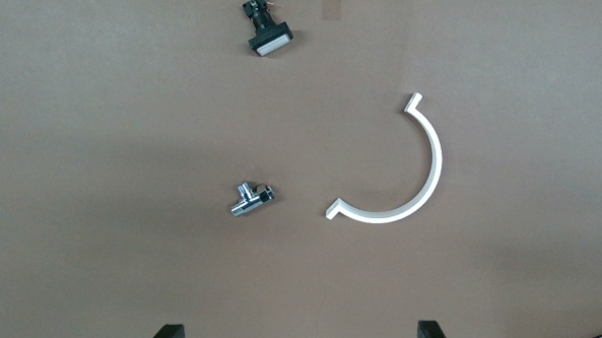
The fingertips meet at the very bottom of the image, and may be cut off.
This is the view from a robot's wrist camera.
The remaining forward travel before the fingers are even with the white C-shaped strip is 34.8 centimeters.
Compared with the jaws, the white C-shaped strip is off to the right.
